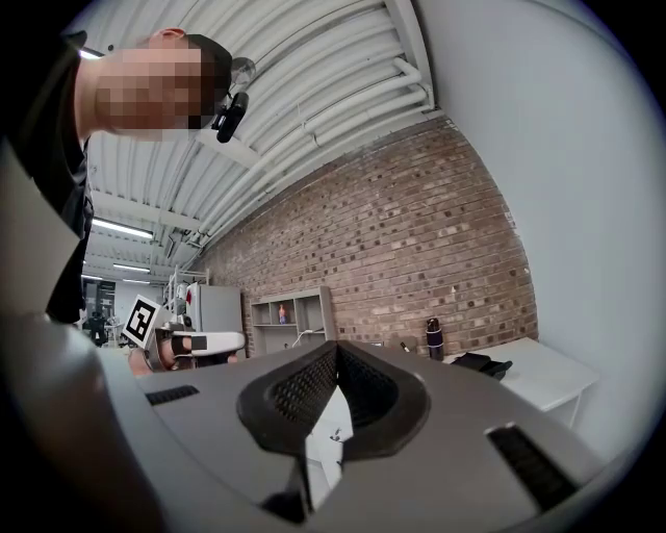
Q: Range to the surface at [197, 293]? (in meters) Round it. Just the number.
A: 1.31
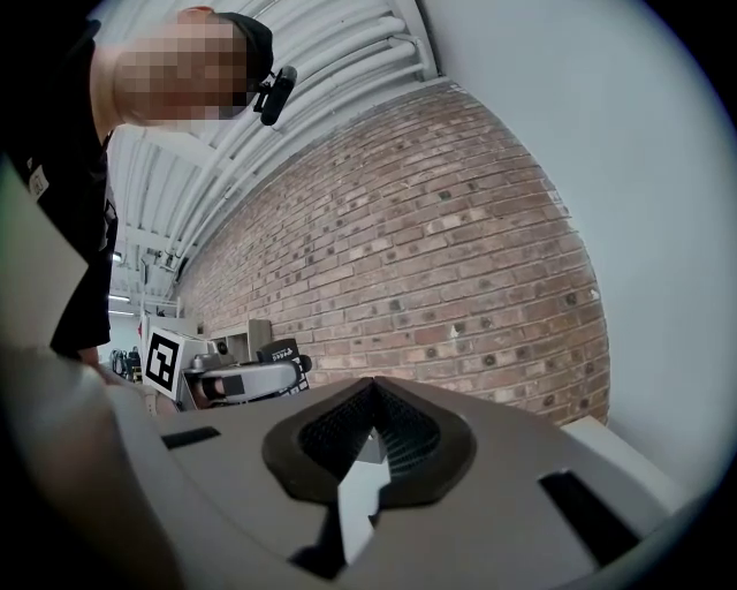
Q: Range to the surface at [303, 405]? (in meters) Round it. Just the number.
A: 0.07
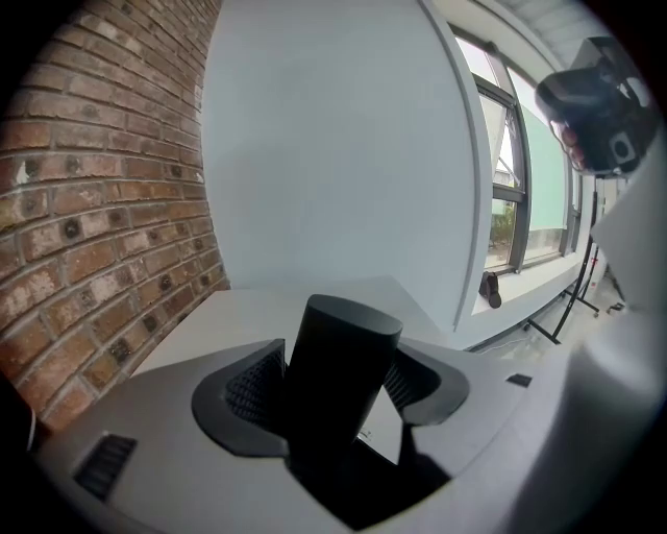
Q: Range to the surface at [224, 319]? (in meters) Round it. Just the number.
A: 0.34
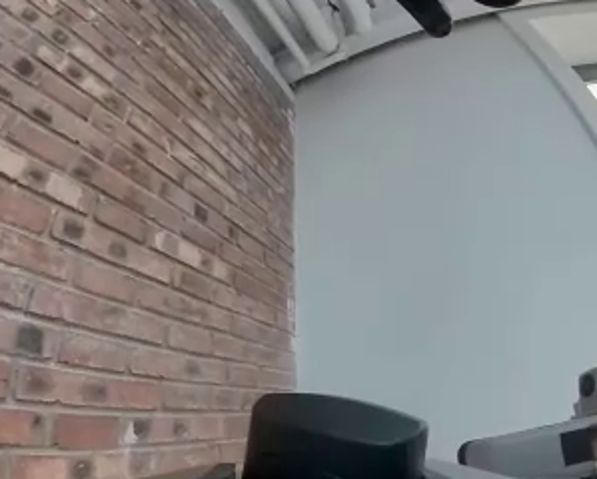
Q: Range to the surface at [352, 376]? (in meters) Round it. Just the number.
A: 0.76
